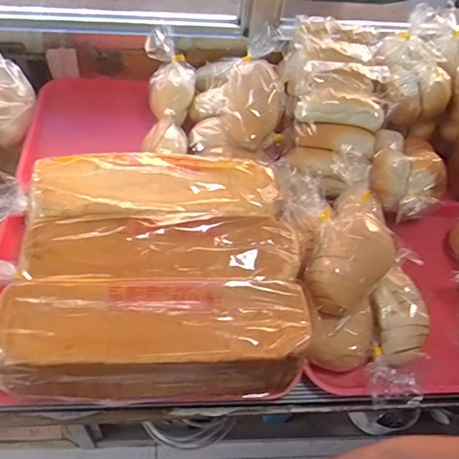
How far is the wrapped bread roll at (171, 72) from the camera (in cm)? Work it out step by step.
Edges: (167, 28), (175, 121)
Physical size: about 16.1 cm
Size in pixels = sqrt((175 - 167)^2 + (121 - 28)^2) = 93 px
Focal length: about 460 px
Depth = focal length * physical size / size in pixels = 460 * 16.1 / 93 = 79.6 cm
